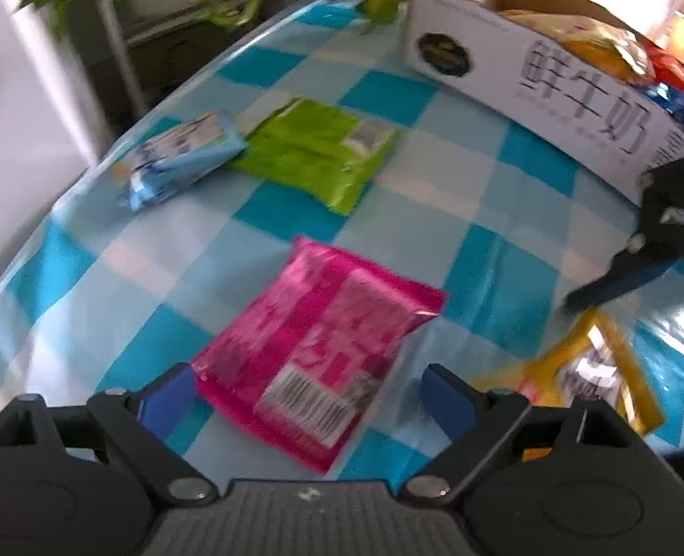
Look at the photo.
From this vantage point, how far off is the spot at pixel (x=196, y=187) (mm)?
Approx. 216 millimeters
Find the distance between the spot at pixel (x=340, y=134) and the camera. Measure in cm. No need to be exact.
Approx. 21 centimeters
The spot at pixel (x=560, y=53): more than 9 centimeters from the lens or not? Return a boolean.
True
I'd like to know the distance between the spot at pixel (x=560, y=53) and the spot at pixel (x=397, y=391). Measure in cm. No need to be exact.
Approx. 20 centimeters
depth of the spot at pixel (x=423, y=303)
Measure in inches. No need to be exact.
Approx. 6 inches
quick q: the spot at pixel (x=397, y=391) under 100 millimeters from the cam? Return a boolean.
False
